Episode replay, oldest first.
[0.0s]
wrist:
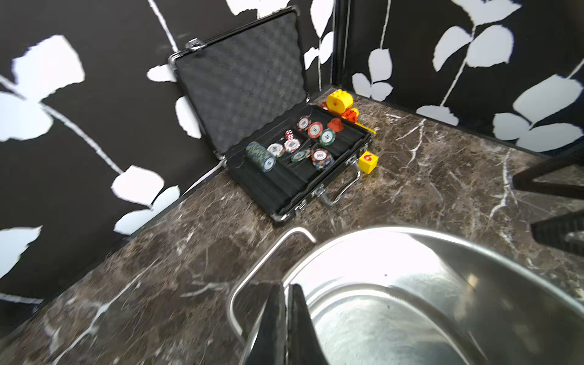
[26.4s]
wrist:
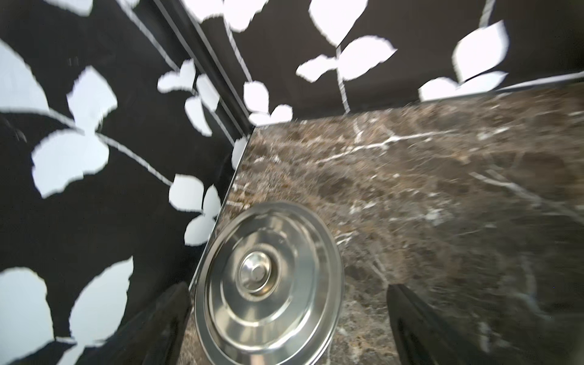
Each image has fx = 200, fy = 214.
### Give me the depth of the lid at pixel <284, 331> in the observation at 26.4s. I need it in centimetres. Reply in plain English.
Close to 28.5 centimeters.

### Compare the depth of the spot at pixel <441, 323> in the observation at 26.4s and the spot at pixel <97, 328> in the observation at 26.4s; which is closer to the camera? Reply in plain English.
Closer: the spot at pixel <441, 323> in the observation at 26.4s

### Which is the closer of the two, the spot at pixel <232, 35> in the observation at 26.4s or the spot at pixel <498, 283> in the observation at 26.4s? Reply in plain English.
The nearer one is the spot at pixel <498, 283> in the observation at 26.4s.

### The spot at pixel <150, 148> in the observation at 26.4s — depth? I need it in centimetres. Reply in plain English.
Looks like 36.6 centimeters.

